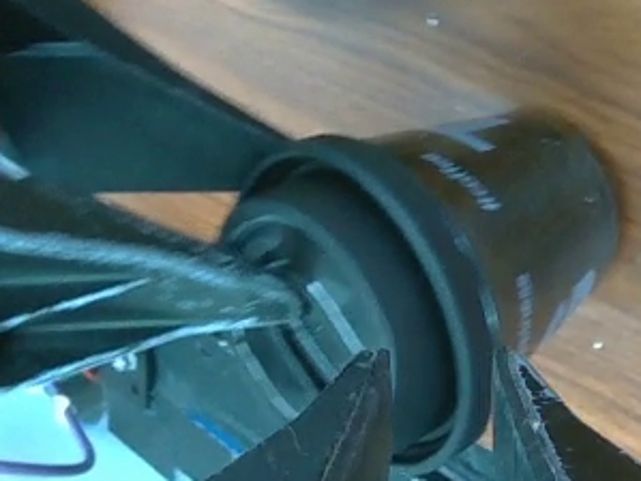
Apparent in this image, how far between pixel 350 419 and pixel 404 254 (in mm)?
80

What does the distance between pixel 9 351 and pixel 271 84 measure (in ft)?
0.568

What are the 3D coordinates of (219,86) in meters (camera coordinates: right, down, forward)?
(-0.042, -0.065, 0.374)

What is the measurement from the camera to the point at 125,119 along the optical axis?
0.709 feet

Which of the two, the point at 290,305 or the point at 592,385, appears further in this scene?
the point at 592,385

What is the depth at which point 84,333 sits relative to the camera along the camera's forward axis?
213 millimetres

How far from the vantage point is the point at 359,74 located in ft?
1.027

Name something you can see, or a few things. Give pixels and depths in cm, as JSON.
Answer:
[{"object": "cup", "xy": [537, 220], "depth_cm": 21.0}]

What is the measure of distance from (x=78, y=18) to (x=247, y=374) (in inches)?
10.21

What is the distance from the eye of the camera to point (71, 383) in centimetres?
57.4

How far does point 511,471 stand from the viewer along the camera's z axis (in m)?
0.111

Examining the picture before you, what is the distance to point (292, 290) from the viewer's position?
8.01 inches

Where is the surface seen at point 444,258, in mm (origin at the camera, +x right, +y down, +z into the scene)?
(27, 4, 181)

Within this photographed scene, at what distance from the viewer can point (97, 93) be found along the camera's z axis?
0.210m

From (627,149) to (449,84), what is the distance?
6.8 cm

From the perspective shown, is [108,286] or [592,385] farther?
[592,385]

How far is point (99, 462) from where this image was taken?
58.6 cm

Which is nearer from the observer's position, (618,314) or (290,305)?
(290,305)
